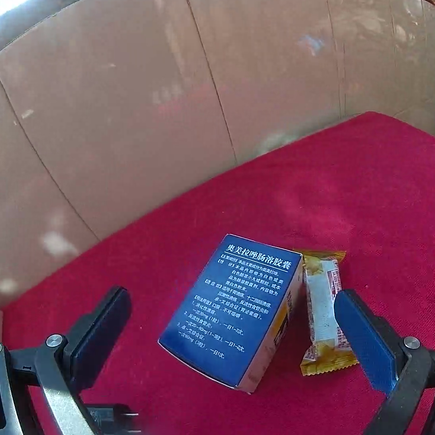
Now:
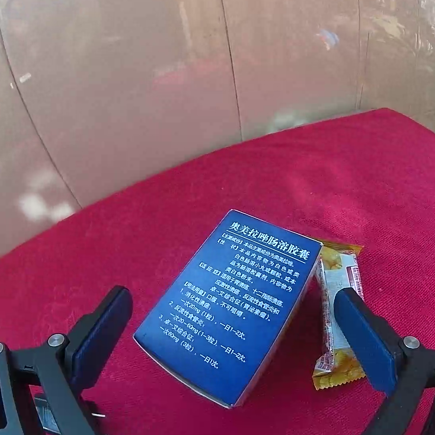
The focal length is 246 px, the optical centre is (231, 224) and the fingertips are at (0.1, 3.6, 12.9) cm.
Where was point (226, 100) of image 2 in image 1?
[217, 127]
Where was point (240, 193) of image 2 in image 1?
[236, 215]
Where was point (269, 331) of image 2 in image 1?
[261, 327]
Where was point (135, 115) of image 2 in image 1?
[136, 146]
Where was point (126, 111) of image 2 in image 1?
[126, 143]
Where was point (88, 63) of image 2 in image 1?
[86, 104]
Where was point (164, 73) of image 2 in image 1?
[157, 103]
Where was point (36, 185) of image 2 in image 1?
[53, 221]
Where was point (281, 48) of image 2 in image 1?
[265, 65]
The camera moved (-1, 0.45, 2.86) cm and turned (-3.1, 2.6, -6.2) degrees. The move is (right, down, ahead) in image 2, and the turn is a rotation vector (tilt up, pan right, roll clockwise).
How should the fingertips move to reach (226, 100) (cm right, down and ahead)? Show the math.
Same point in image 1: (217, 127)
Lens distortion: too large to triangulate
Depth ~ 22.6 cm
Right of the camera ~ -0.6 cm
Down from the camera ~ -12.5 cm
Offset = (right, down, depth) - fingertips = (-0.6, -12.5, 22.6) - (0.1, 3.6, 12.9) = (-0.7, -16.1, 9.7) cm
Between the fingers? no
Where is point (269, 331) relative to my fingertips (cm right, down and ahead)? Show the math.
Same point in image 1: (261, 327)
Lens distortion: large, but it mostly cancels out here
Without the rotation = (261, 327) rotated by (3.1, -2.6, 6.2) degrees = (239, 313)
Parallax in x = 239 - 269 = -30 px
Pixels from centre = 239 - 231 = 8 px
Depth = (focal length * move right - pixels from centre * move ahead) / parallax = (246 * (-1) - 8 * 2.86) / (-30) = (-246 - 22.88) / (-30) = -268.88 / (-30) = 9.0 cm
Right of the camera ~ 1.5 cm
Down from the camera ~ 4.2 cm
Offset = (right, down, depth) - fingertips = (1.5, 4.2, 9.0) - (0.1, 3.6, 12.9) = (1.4, 0.6, -3.9) cm
Between the fingers? maybe
